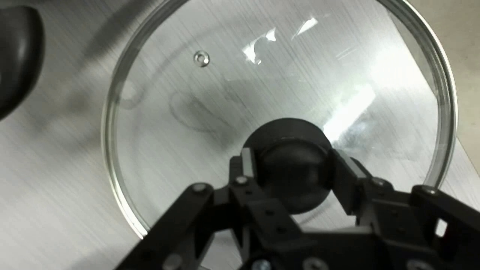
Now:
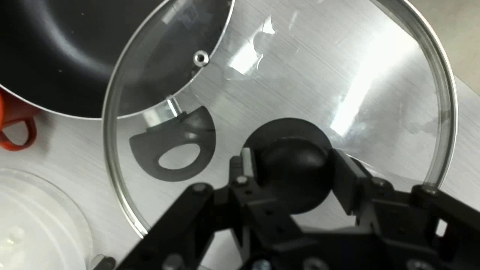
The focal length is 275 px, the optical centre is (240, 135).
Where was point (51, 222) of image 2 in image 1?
out of view
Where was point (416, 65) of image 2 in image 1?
[398, 84]
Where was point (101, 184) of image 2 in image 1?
out of view
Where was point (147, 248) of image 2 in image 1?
on the gripper
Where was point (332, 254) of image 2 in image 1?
on the gripper
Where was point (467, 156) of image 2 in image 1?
hidden
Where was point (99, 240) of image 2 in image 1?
out of view
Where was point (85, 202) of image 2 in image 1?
out of view
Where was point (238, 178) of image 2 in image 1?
on the gripper
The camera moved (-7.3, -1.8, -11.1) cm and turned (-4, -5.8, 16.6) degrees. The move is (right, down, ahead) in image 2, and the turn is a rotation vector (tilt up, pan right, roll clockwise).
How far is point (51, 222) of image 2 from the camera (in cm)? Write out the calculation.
In image 1: out of view, so can't triangulate
Depth ≈ 38.1 cm
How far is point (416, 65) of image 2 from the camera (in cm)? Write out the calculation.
In image 1: (398, 84)
Lens distortion: small
Corrected for the turn = (398, 84) rotated by (4, 5.8, -16.6) degrees = (415, 9)
Parallax in y = 9 - 65 = -56 px
Pixels from centre = 9 - 135 = -126 px
Depth = (focal length × move down - pixels from centre × move ahead) / parallax = (275 × (-1.8) - (-126) × (-11.1)) / (-56) = (-495 - 1398.6) / (-56) = -1893.6 / (-56) = 33.8 cm
